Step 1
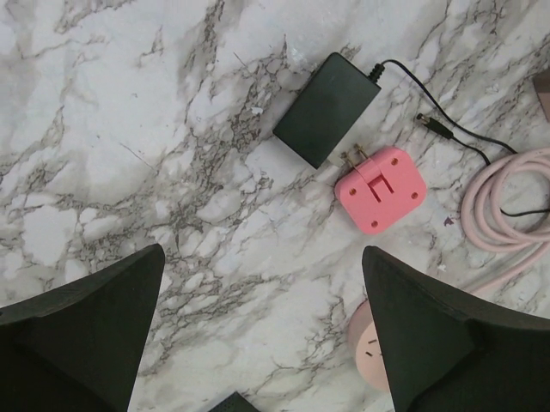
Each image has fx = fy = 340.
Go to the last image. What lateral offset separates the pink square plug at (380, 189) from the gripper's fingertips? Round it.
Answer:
Right: 9 cm
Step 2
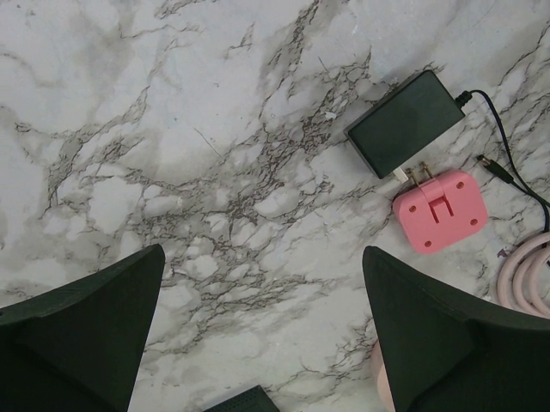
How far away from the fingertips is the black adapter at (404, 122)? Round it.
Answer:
~16 cm
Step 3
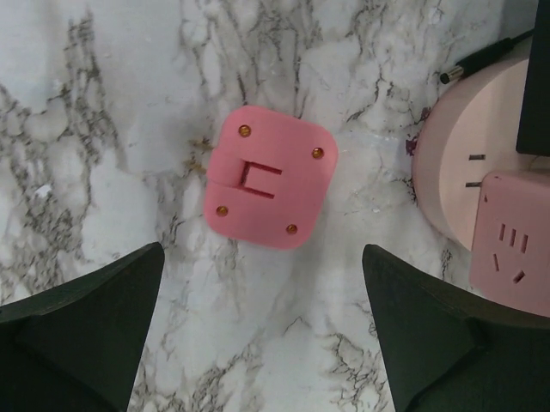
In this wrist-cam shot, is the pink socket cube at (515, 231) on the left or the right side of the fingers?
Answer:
Right
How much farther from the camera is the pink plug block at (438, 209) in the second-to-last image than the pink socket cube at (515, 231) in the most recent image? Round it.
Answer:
14 cm
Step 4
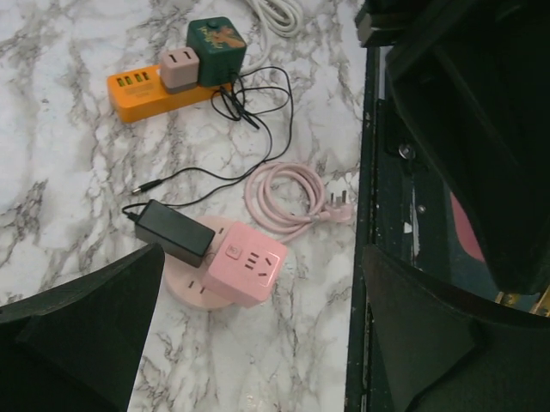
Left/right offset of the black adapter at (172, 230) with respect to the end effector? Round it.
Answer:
Left: 9 cm
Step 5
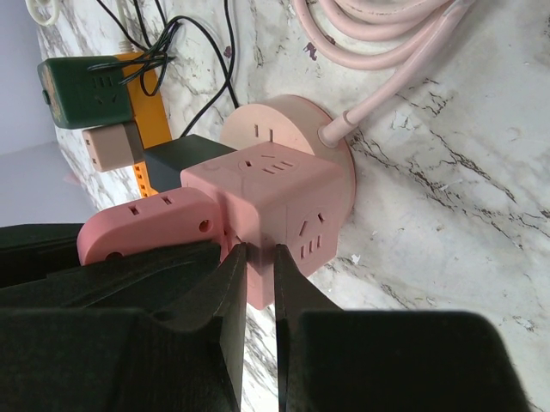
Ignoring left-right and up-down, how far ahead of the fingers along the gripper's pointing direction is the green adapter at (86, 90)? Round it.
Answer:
~18 cm
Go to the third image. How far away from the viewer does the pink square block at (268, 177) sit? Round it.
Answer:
~16 cm
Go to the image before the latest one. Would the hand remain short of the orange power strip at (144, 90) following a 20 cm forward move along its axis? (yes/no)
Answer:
Yes
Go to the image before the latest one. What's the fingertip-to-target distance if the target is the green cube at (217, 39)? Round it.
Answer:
~33 cm
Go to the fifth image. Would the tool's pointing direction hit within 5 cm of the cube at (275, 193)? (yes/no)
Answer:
Yes
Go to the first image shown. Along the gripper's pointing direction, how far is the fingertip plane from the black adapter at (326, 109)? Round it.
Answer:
~13 cm
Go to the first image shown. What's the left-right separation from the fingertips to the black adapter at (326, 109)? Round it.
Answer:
Right: 4 cm
